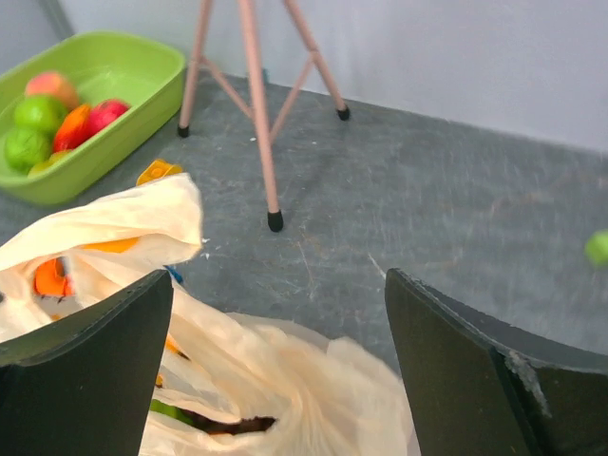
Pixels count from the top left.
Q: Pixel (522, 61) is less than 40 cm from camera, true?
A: no
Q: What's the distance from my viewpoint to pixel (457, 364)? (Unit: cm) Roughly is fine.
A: 9
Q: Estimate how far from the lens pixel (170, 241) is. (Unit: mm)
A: 244
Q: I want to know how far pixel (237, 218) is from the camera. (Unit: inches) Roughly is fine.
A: 22
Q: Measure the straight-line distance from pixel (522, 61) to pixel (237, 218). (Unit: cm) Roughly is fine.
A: 43
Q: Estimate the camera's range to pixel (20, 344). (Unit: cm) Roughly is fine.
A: 8
